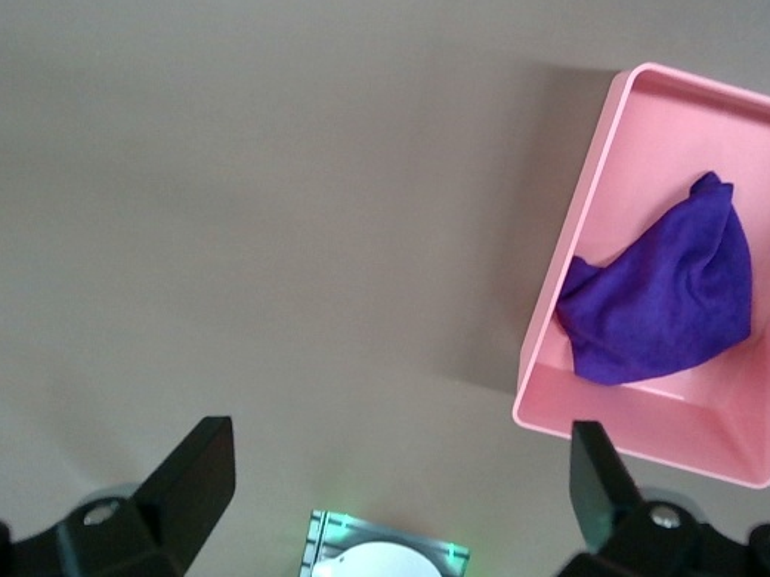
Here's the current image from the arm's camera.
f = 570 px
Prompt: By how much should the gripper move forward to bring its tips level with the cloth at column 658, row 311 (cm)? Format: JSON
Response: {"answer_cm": 37.0}

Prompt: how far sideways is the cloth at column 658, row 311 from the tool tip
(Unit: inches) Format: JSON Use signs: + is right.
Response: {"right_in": 8.5}

